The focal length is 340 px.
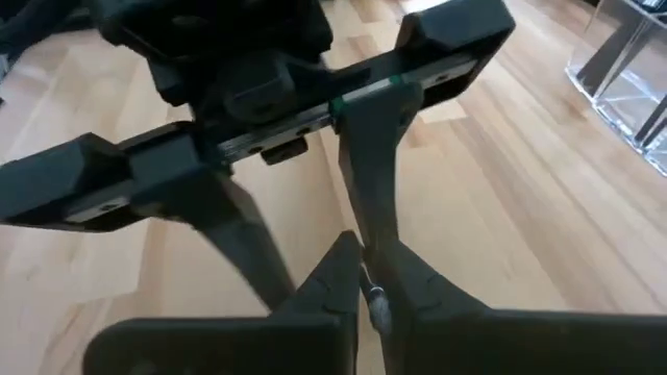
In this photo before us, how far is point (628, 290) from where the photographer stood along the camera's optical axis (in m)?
0.198

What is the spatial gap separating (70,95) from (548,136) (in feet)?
1.540

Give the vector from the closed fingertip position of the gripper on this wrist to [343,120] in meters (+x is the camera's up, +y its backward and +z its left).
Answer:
(0.043, -0.010, 0.006)

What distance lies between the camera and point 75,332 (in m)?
0.198

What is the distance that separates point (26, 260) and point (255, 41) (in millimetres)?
240

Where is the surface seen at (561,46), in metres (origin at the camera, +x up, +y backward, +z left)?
(0.158, -0.372, -0.256)

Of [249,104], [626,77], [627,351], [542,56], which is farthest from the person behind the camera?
[542,56]

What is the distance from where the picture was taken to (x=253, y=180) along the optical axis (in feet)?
0.875

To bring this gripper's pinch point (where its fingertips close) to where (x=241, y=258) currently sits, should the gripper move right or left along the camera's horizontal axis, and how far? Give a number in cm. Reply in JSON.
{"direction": "left", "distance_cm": 4.2}

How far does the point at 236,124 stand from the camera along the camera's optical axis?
12.4 centimetres

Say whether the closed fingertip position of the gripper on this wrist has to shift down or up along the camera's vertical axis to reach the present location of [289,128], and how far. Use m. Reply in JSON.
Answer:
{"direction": "up", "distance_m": 0.041}

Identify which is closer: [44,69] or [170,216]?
[170,216]

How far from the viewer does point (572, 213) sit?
0.766 ft

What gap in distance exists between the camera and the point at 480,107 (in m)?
0.311

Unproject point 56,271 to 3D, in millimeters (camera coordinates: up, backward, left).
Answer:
(-55, -224, 183)

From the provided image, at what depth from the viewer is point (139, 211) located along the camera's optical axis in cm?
11.1

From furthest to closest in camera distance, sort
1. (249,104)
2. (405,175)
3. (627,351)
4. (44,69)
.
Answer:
(44,69) → (405,175) → (249,104) → (627,351)

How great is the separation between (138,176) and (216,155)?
27 mm

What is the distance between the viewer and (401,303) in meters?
0.069

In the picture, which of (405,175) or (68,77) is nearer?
(405,175)

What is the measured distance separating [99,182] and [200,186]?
33 mm

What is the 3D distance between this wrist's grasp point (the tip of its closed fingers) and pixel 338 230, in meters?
0.126

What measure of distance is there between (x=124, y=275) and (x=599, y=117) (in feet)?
1.308

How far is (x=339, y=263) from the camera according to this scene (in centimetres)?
8.1

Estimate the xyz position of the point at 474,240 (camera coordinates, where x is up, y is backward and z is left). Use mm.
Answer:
(-34, -224, -96)

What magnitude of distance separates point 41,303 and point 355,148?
228mm

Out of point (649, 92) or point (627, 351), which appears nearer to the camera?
point (627, 351)
